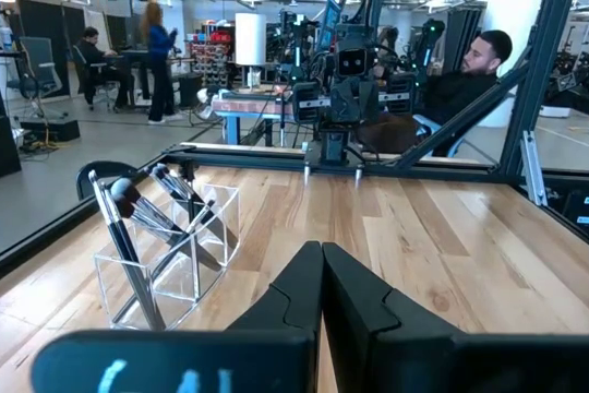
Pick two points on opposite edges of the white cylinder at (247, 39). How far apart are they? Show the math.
True size ≈ 15.1 cm
Edge pixels: (236, 39), (265, 39)
Apparent size = 265 - 236 = 29 px
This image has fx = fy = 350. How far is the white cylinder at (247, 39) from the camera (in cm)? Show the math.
Depth = focal length * true size / apparent size = 350 * 15.1 / 29 = 182.2 cm
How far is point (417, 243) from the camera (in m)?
0.484
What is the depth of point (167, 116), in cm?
494.0
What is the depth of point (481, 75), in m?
1.958
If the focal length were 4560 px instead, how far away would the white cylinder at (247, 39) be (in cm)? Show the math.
Depth = focal length * true size / apparent size = 4560 * 15.1 / 29 = 2374.3 cm
